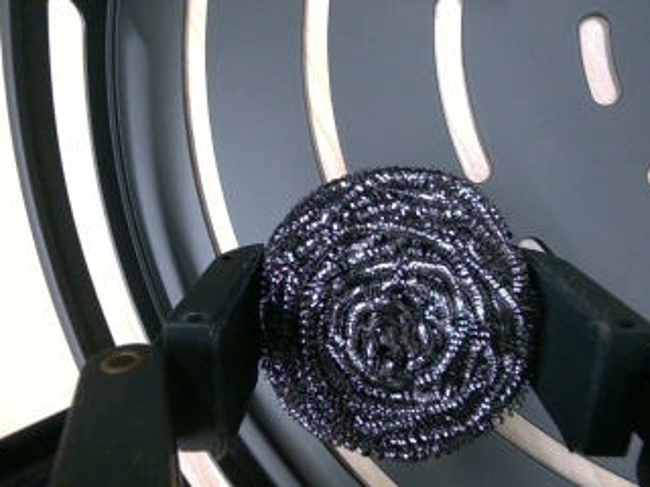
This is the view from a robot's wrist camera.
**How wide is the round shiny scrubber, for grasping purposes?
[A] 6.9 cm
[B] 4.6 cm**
B

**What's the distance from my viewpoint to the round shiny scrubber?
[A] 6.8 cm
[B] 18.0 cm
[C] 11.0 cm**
A

